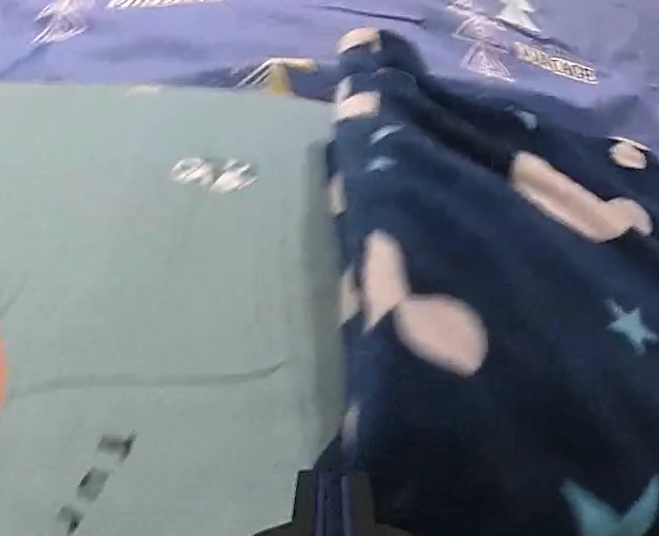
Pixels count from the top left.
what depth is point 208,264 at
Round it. 9 inches.
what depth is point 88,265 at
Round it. 9 inches.
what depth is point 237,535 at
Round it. 6 inches.
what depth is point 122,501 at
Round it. 6 inches.
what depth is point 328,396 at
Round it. 7 inches.
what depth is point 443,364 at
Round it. 6 inches.
